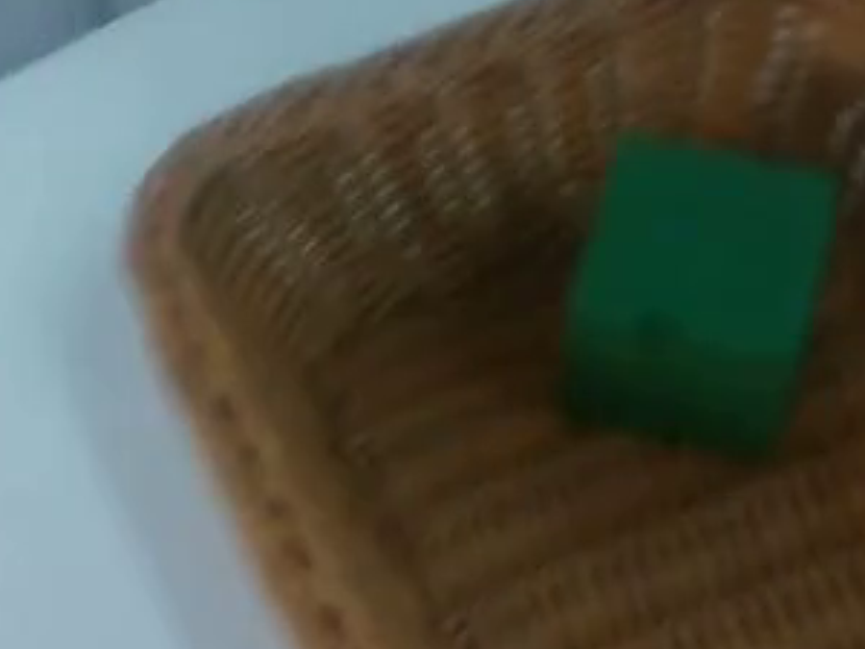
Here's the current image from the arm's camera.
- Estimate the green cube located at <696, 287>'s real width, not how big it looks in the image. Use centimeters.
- 4.8 cm.
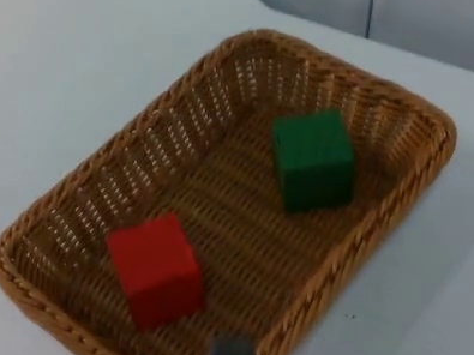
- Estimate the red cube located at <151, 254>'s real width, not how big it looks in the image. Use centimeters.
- 4.6 cm.
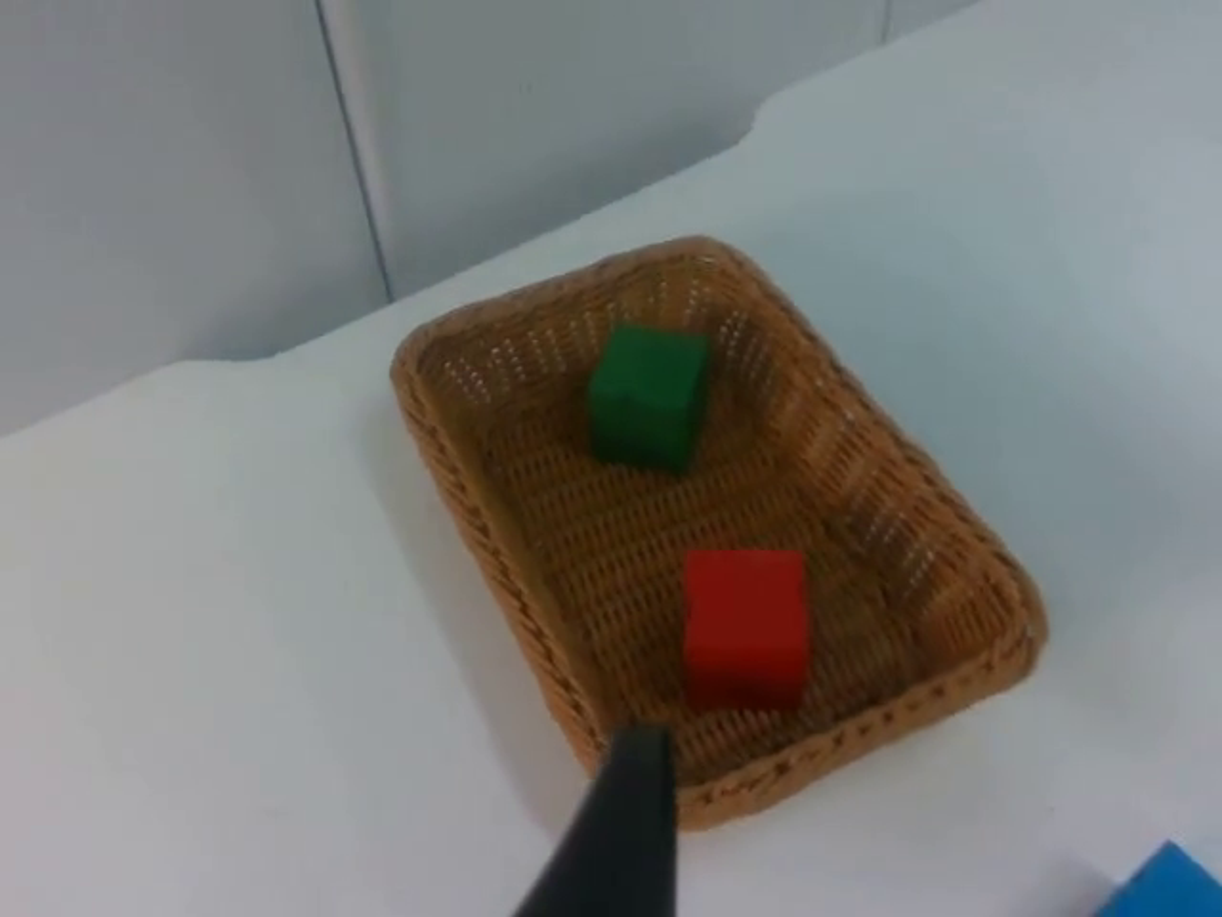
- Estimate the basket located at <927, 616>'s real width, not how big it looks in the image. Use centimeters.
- 19.4 cm.
